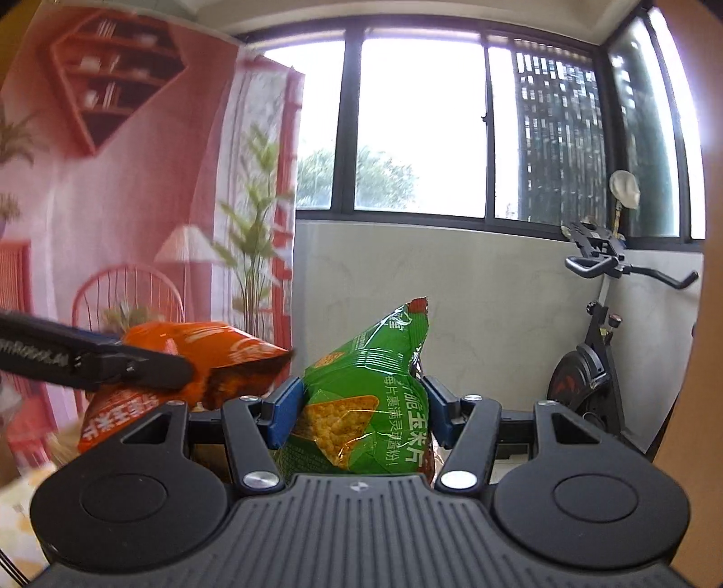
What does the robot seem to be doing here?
It seems to be picking up or moving bags of snacks with its gripper.
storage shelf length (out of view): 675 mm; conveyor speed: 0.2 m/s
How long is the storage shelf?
675 mm
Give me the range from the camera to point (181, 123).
~0.891 meters
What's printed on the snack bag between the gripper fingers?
It has white Chinese characters and a picture of a golden, crispy snack piece.
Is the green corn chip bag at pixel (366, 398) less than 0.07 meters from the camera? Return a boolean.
false
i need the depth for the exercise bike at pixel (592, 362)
~1.006 meters
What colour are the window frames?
The window frames are black.
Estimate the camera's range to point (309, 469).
~0.116 meters
